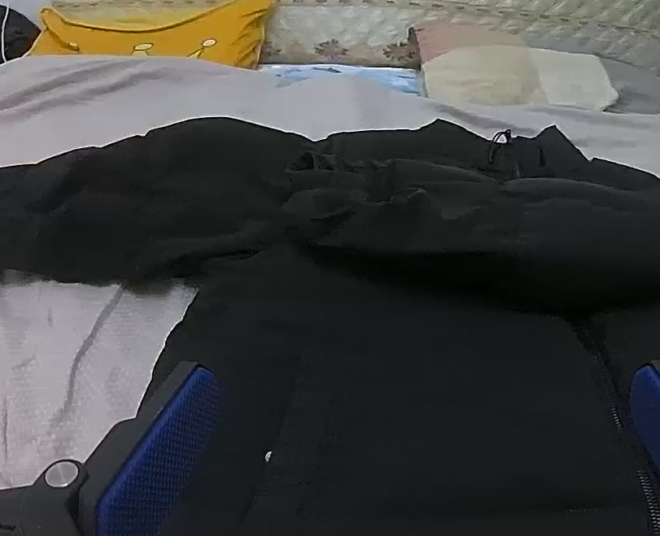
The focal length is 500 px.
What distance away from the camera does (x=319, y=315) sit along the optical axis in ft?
1.135

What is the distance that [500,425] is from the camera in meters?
0.260

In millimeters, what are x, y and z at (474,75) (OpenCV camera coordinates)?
(276, -378, 894)

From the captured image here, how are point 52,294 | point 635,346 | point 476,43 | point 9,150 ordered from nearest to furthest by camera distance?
point 635,346 < point 52,294 < point 9,150 < point 476,43

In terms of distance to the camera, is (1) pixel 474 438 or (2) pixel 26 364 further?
(2) pixel 26 364

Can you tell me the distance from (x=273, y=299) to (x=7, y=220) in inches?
12.18

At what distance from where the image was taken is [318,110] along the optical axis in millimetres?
727

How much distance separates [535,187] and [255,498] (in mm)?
305

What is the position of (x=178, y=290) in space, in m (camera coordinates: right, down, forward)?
(-0.134, 0.022, 0.426)

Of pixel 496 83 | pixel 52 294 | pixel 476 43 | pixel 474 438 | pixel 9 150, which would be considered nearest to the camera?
pixel 474 438

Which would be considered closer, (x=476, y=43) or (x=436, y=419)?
(x=436, y=419)

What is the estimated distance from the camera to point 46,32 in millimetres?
982

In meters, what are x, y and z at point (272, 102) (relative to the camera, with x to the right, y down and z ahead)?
(-0.099, -0.262, 0.772)

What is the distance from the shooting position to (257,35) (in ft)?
3.284

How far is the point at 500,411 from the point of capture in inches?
10.54

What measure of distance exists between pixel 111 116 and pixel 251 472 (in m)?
0.663

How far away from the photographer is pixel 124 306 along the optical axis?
40.7 centimetres

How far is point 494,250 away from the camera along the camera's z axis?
31.6 centimetres

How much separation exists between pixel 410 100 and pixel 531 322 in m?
0.551

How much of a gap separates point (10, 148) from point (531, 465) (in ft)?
2.604

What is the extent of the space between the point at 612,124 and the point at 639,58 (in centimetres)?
54.3

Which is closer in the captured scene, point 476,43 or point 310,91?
point 310,91

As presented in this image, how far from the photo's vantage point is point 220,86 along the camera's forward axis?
2.682ft
